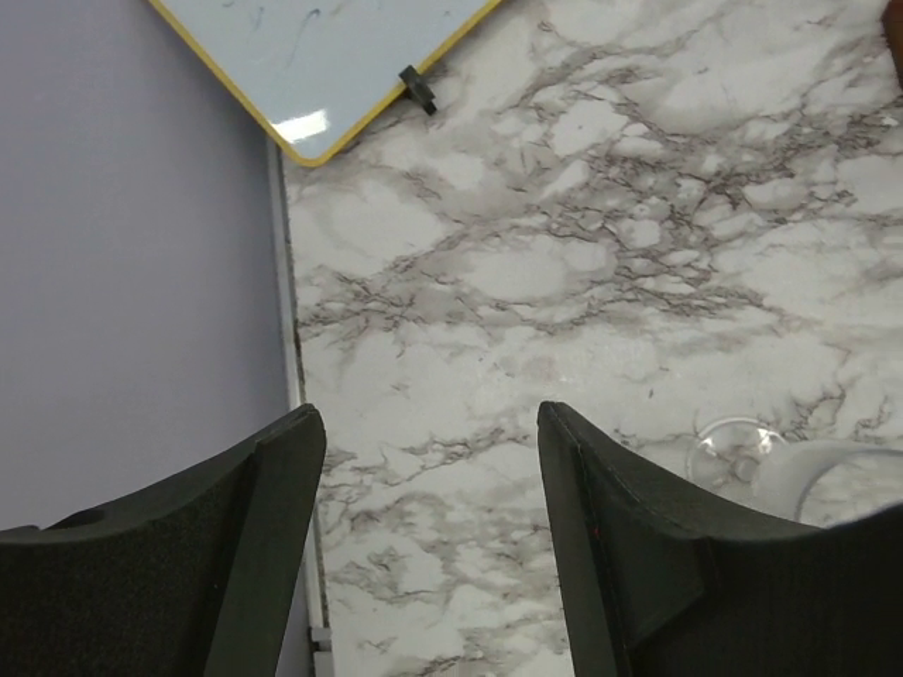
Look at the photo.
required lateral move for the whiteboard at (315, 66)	Left
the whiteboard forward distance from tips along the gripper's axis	368mm
